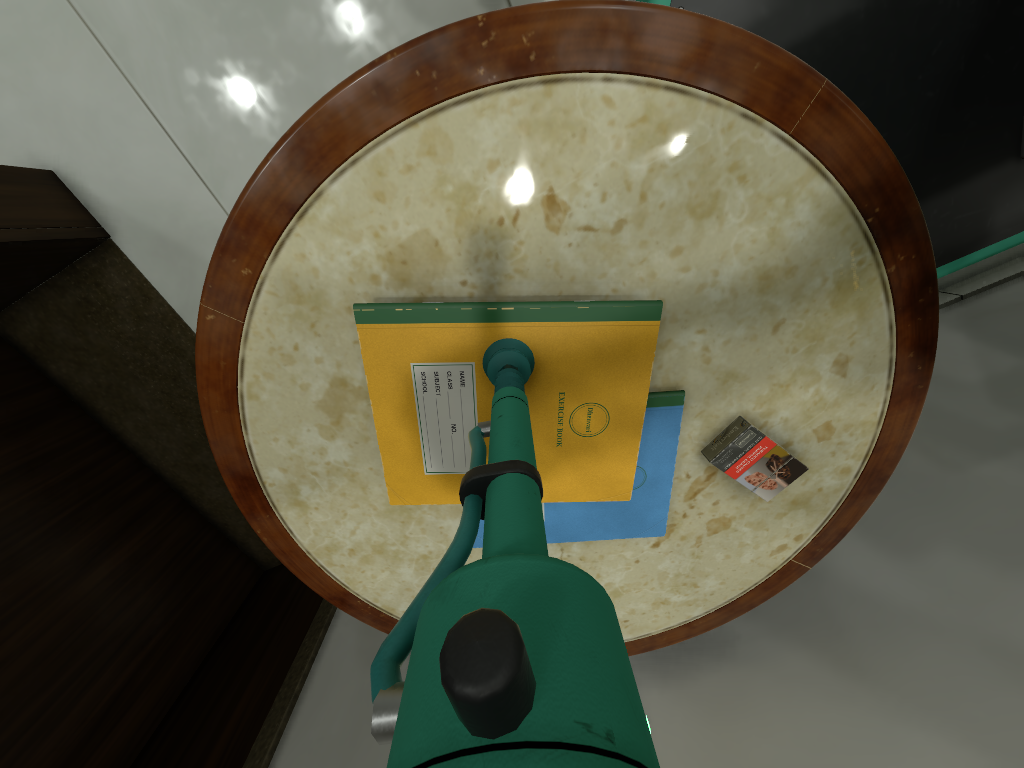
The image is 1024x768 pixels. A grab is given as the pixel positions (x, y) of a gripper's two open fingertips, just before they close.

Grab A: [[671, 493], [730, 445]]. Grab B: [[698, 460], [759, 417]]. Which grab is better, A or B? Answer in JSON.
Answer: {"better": "B", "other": "finger_hits_object"}

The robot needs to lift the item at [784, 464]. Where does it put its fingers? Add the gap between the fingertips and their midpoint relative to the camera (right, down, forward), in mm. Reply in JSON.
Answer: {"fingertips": [[720, 481], [781, 429]], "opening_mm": 65, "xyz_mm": [203, 62, 312]}

